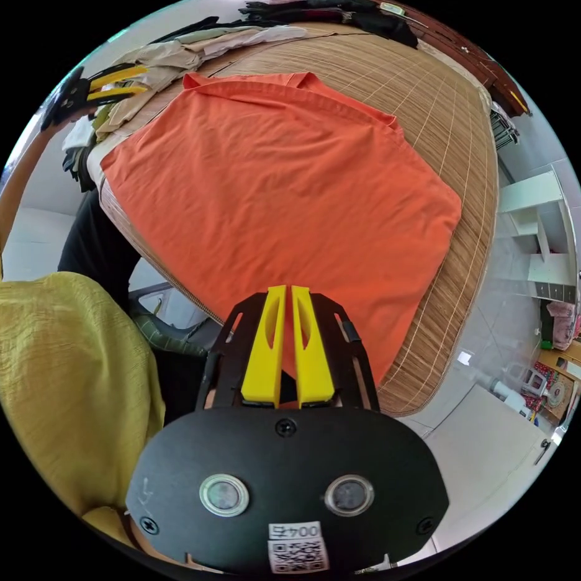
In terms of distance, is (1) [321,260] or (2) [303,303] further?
(1) [321,260]

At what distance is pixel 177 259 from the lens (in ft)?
0.55

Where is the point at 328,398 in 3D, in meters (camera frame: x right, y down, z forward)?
(0.015, 0.041, 0.058)

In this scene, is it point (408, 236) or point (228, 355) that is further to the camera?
point (408, 236)

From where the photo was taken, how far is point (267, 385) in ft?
0.20

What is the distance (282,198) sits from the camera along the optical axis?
188 millimetres

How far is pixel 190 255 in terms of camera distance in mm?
170

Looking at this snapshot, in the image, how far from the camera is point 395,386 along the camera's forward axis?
18.0 centimetres

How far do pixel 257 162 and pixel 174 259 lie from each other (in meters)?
0.16

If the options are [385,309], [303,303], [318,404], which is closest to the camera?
[318,404]

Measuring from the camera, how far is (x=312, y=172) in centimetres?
18.9

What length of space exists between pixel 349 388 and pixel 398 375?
18.0cm

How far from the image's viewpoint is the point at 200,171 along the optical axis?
0.18 metres

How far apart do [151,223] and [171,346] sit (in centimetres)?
22.1

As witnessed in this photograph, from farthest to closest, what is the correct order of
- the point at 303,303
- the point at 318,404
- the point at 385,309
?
the point at 385,309 → the point at 303,303 → the point at 318,404

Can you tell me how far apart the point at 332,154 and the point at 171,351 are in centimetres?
41.4

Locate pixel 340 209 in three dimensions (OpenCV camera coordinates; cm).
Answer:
(5.9, -9.6, 18.8)

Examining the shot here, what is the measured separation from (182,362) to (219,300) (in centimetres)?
17.8

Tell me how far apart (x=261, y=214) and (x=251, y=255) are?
1.99 inches

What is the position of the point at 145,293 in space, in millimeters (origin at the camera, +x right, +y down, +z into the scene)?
(-428, 7, 405)

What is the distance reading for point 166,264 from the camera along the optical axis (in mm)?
167

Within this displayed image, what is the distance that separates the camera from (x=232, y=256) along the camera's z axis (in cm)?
17.8

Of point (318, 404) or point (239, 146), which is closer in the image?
point (318, 404)
